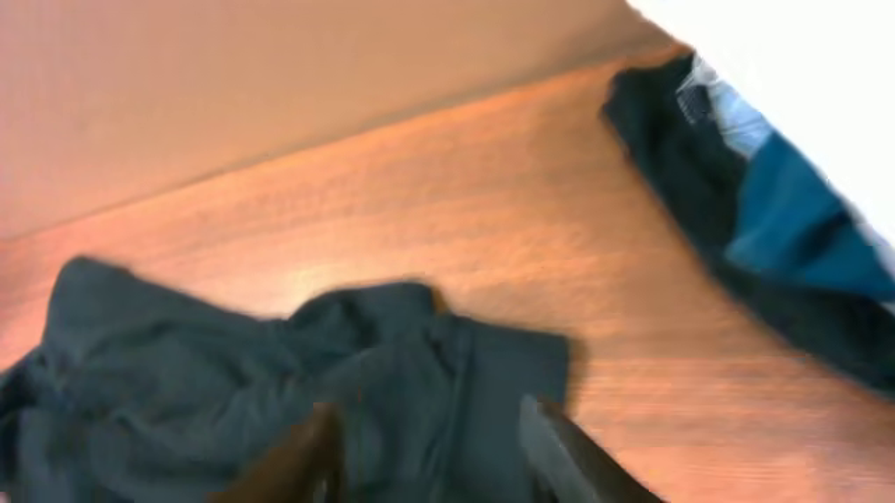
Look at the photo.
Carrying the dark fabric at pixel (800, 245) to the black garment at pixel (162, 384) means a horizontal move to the left in the frame.
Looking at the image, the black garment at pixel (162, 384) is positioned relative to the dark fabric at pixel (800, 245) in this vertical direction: down.
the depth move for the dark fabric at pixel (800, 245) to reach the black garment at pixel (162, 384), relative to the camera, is farther
